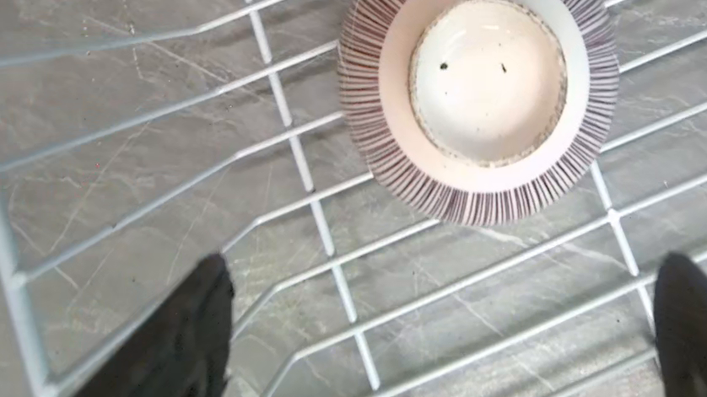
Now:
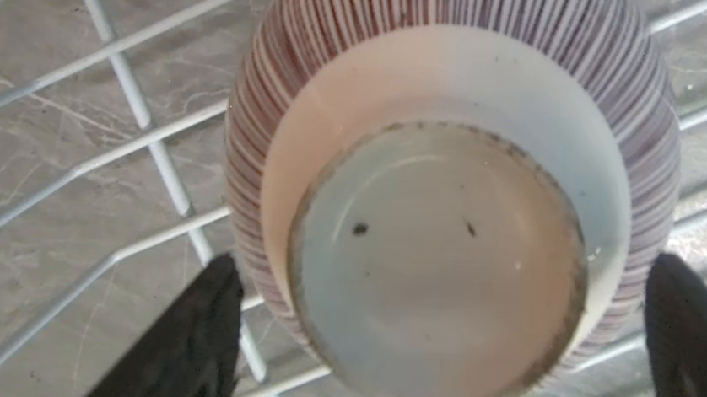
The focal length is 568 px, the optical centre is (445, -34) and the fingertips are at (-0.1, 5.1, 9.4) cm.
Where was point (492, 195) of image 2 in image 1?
[516, 48]
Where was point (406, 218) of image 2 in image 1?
[468, 63]
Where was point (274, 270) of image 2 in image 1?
[386, 103]
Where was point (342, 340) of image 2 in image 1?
[435, 122]
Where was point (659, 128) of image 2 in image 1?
[602, 32]
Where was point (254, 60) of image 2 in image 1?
out of view
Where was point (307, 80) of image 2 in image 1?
out of view
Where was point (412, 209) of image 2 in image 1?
[472, 59]
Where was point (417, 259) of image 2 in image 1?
[474, 85]
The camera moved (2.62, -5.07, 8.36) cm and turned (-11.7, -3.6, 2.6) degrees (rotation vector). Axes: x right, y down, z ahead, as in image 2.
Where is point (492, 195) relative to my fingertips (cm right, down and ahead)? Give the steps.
Match in image 1: (516, 48)
Lens distortion: small
Without the rotation = (516, 48) rotated by (11.7, 3.6, -2.6) degrees = (553, -72)
Shift in y = -72 - 195 = -267 px
Pixels from centre = -72 - (-34) = -38 px
Depth = (focal length * move down - pixels from centre * move ahead) / shift = (568 * (-5.07) - (-38) * 8.36) / (-267) = (-2879.76 - (-317.68)) / (-267) = -2562.08 / (-267) = 9.6 cm
Right of the camera: about 0.8 cm
Down from the camera: about 3.6 cm
From the fingertips = (right, down, depth) - fingertips = (0.8, 3.6, 9.6) - (-0.1, 5.1, 9.4) = (0.9, -1.5, 0.2) cm
Between the fingers? maybe
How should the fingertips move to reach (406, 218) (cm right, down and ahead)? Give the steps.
Match in image 1: (468, 63)
Lens distortion: small
Without the rotation = (468, 63) rotated by (11.7, 3.6, -2.6) degrees = (505, -56)
Shift in y = -56 - 218 = -274 px
Pixels from centre = -56 - (-34) = -22 px
Depth = (focal length * move down - pixels from centre * move ahead) / shift = (568 * (-5.07) - (-22) * 8.36) / (-274) = (-2879.76 - (-183.92)) / (-274) = -2695.84 / (-274) = 9.8 cm
Right of the camera: about -0.7 cm
Down from the camera: about 4.1 cm
From the fingertips = (right, down, depth) - fingertips = (-0.7, 4.1, 9.8) - (-0.1, 5.1, 9.4) = (-0.6, -1.0, 0.4) cm
Between the fingers? maybe
